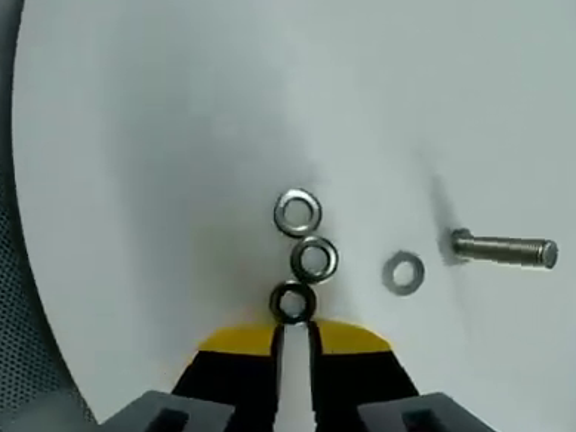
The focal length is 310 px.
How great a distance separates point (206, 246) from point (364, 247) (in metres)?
0.066

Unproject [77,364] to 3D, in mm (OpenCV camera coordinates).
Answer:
(-110, 83, 125)

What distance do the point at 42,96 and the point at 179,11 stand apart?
9.3 centimetres

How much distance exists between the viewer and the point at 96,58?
0.127 metres

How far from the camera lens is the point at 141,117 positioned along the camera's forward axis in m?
0.127

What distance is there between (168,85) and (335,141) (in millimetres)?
81

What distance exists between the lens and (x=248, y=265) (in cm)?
12.7

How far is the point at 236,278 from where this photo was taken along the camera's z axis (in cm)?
12.7

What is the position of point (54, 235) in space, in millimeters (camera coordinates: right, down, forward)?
(-117, 14, 125)

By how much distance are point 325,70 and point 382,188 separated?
0.193 feet

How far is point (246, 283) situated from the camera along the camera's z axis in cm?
12.7

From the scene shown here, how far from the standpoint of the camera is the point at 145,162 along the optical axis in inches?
5.00

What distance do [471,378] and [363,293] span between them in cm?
8.5

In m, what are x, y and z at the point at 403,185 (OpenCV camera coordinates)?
(0.050, -0.012, 0.129)

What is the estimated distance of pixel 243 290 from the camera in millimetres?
127

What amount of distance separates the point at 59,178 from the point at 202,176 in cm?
7.8

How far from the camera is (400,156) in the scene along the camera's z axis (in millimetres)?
129

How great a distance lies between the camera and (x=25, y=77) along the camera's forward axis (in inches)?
4.96
